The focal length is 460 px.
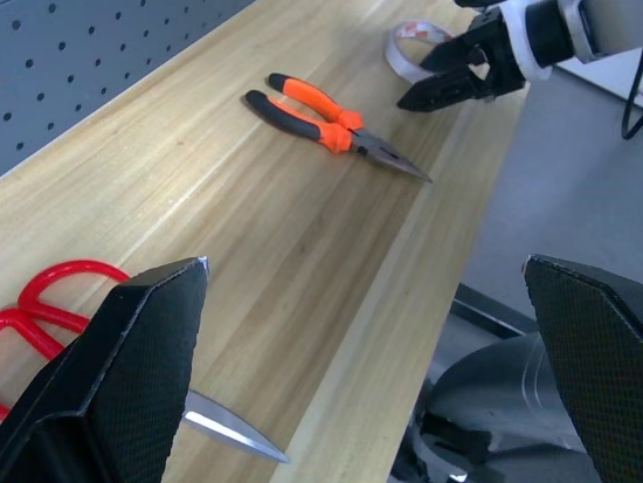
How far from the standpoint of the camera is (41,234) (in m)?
0.276

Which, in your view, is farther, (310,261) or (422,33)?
(422,33)

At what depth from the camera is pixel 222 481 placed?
8.97 inches

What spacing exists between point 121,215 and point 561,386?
0.899 ft

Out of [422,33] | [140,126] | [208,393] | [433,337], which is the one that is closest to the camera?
[208,393]

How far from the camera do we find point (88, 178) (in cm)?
30.5

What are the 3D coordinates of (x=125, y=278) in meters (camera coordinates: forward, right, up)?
(0.265, -0.113, -0.022)

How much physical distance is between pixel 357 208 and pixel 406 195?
45 millimetres

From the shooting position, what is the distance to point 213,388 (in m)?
0.251

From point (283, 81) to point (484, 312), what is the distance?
719 mm

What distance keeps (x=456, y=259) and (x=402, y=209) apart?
5.4 centimetres

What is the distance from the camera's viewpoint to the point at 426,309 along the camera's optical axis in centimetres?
30.6

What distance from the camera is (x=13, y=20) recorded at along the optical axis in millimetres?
242

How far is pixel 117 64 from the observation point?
331 millimetres

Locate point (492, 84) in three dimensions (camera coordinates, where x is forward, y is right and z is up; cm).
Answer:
(37.2, 14.0, 12.9)

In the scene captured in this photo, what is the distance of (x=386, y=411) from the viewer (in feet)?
0.866

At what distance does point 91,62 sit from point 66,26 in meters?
0.034

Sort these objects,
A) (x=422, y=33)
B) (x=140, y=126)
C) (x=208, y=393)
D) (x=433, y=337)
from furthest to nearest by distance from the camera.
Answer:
1. (x=422, y=33)
2. (x=140, y=126)
3. (x=433, y=337)
4. (x=208, y=393)

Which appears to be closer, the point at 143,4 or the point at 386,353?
the point at 386,353

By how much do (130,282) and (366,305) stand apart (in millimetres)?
228

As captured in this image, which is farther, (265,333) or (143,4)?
(143,4)

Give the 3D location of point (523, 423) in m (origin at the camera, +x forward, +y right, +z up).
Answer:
(0.426, 0.187, -0.170)

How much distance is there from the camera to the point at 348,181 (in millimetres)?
354
